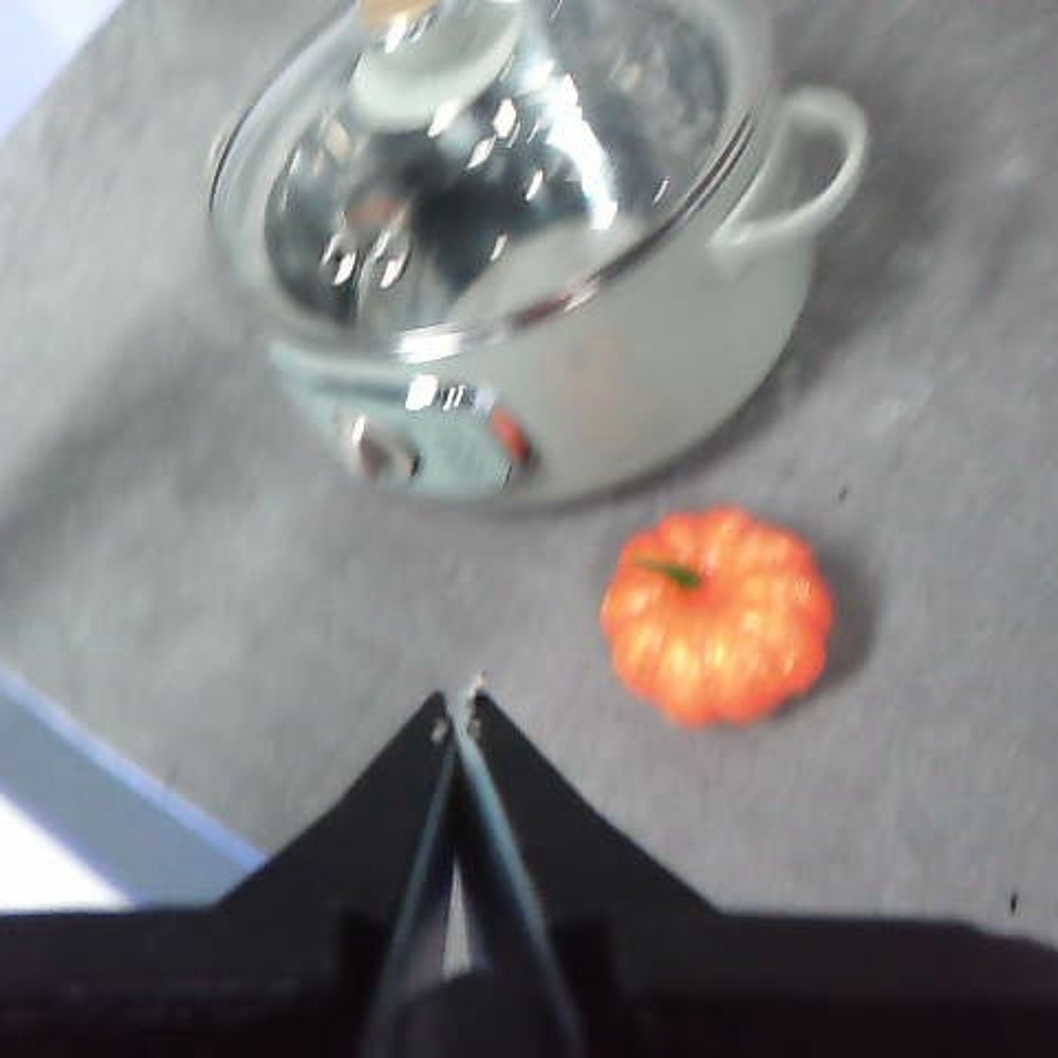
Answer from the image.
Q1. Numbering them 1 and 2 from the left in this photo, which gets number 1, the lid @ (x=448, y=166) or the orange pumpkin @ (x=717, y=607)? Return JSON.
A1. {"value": "the lid"}

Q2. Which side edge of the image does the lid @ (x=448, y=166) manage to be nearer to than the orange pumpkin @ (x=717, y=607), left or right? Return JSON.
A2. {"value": "left"}

